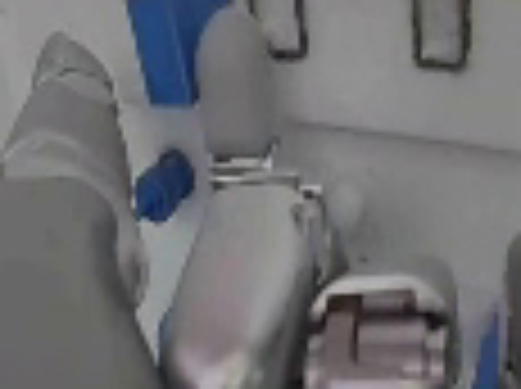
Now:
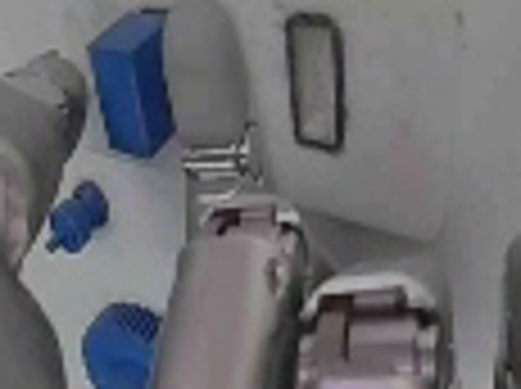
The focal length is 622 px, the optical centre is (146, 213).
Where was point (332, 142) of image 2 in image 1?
[455, 59]
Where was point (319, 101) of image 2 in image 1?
[442, 18]
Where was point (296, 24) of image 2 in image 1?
out of view
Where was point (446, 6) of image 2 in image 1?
out of view
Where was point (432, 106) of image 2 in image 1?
out of view
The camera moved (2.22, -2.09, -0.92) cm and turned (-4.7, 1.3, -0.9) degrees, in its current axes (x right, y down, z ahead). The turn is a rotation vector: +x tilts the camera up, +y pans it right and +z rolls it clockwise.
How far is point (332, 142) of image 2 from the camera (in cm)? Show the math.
In image 1: (455, 59)
Lens distortion: too large to triangulate
Estimated depth ≈ 12.1 cm
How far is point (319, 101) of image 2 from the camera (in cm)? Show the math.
In image 1: (442, 18)
Lens distortion: too large to triangulate
Estimated depth ≈ 11.9 cm
